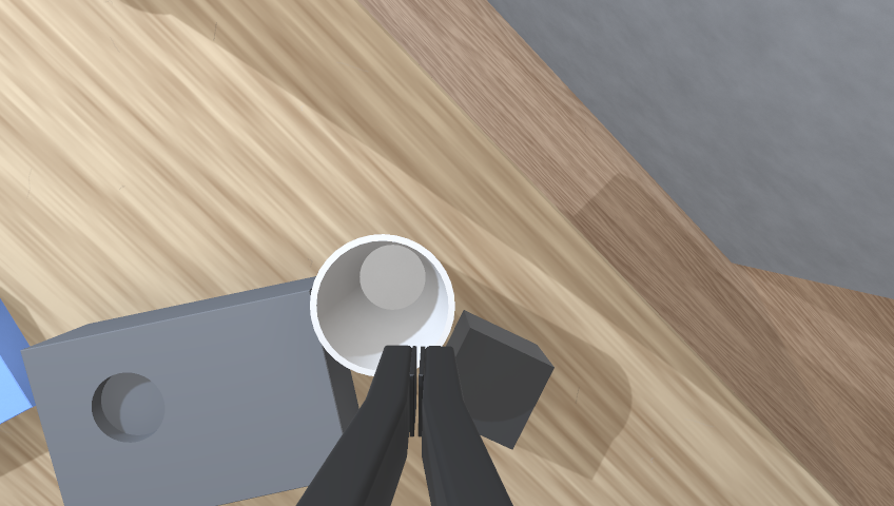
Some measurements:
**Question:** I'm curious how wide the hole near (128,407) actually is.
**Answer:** 37mm

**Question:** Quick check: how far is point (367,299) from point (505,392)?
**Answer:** 102mm

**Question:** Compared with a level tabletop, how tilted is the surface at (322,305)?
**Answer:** 84°

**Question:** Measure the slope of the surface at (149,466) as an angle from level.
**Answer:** 0°

